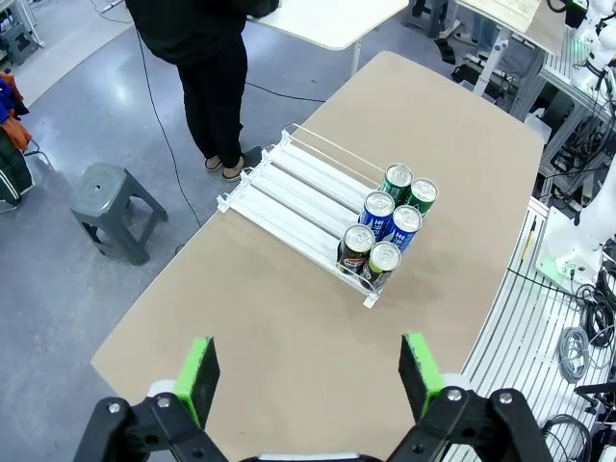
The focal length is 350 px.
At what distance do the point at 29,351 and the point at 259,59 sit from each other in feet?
7.981

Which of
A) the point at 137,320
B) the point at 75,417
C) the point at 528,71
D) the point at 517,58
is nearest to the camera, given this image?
the point at 137,320

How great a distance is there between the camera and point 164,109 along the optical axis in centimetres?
208.4

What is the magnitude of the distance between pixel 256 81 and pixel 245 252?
1.888 meters

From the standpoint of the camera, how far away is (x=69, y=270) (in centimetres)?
154.7

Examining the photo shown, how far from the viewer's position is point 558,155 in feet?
5.576

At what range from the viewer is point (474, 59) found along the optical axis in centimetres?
239.8

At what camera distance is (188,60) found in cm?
102.9

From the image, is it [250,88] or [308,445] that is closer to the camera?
[308,445]

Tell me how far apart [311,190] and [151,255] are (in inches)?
47.47

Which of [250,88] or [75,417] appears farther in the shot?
[250,88]

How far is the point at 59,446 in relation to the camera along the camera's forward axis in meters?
1.126

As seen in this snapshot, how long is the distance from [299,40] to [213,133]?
4.789ft

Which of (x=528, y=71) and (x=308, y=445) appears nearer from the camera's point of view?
(x=308, y=445)

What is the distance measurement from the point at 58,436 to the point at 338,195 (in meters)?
1.726

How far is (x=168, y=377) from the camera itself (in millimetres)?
567

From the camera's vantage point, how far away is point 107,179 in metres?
1.309

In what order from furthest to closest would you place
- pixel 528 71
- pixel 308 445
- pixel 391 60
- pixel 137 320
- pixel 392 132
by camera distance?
pixel 528 71, pixel 391 60, pixel 392 132, pixel 137 320, pixel 308 445

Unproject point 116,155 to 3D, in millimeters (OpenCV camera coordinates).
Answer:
(-1209, -488, 1907)

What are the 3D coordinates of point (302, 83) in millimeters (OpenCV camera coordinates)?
(-46, -1020, 2209)

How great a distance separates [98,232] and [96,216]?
49.2 cm

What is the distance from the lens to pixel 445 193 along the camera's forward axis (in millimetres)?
763

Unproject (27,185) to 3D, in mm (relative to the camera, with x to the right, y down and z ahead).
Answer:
(-1821, -309, 1688)
